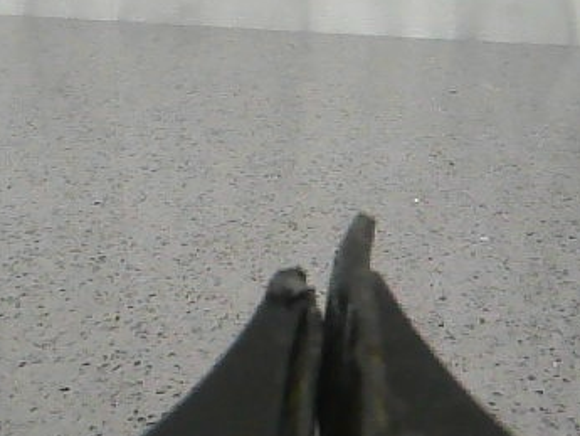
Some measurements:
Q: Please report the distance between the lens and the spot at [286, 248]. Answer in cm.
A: approx. 36.7 centimeters
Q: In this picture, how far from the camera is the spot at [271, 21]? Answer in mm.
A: approx. 773 millimeters
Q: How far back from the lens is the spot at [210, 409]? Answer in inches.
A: approx. 3.3 inches
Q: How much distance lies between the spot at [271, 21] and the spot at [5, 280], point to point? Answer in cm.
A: approx. 49.3 centimeters
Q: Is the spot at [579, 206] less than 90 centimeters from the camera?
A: yes
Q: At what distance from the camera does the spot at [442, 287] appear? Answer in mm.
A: approx. 339 millimeters
